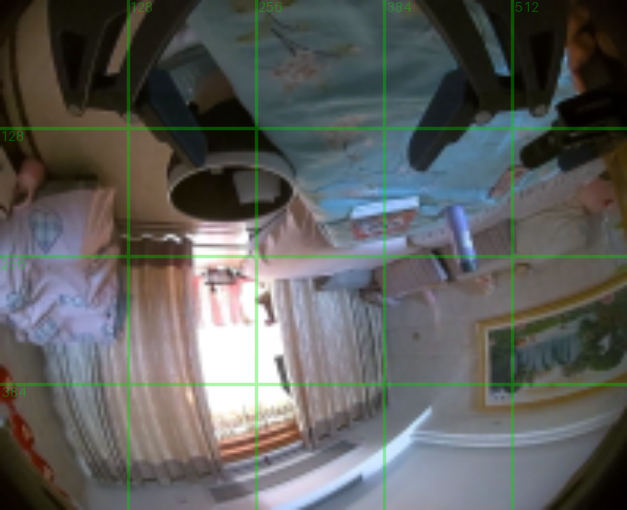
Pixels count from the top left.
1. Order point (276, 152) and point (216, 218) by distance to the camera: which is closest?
Point (276, 152).
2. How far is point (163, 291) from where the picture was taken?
About 1.65 meters.
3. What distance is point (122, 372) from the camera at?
About 1.23 meters.
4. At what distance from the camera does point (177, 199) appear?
About 0.35 meters.
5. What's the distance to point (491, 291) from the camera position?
About 1.81 meters.
